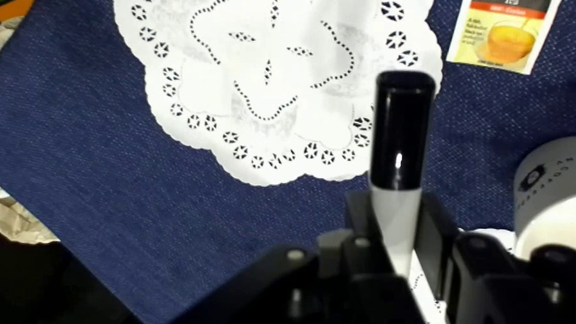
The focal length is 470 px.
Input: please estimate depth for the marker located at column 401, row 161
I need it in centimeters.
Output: 15.1cm.
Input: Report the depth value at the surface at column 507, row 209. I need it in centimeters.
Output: 37.1cm.
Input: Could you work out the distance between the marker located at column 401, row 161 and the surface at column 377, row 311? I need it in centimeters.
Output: 6.9cm.
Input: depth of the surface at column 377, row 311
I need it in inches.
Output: 3.6in.
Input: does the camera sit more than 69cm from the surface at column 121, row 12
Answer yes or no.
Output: No.
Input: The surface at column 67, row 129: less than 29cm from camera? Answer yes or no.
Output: No.
